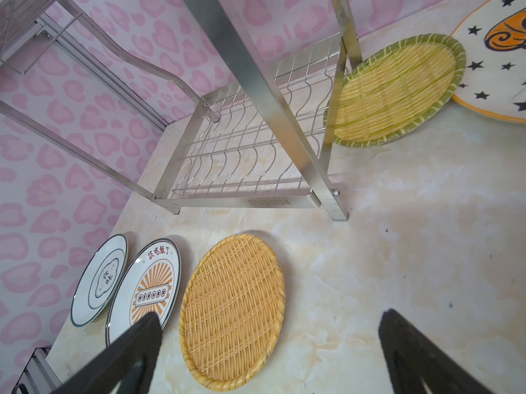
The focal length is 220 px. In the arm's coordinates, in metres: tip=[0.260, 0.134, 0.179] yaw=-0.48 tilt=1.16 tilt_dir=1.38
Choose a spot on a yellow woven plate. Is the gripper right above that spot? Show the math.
Yellow woven plate: at (232, 307)
Where the gripper would land: (366, 346)
Offset right in the image ~ -0.164 m
Offset up in the image ~ 0.045 m
Image right, in the arm's axes = (cos(yaw), sin(yaw)) = (cos(-0.48), sin(-0.48)) = (0.887, -0.462)
Image up, in the arm's axes = (-sin(yaw), cos(yaw)) = (0.462, 0.887)
Move = offset right * image right + offset up * image up = -0.164 * (0.887, -0.462) + 0.045 * (0.462, 0.887) = (-0.125, 0.116) m
Target = tip + move = (0.260, 0.134) + (-0.125, 0.116) = (0.135, 0.250) m
Length of the move = sqrt((-0.125)**2 + 0.116**2) = 0.171 m
Lined up (within 0.02 m)? 0.171 >= 0.02, so no
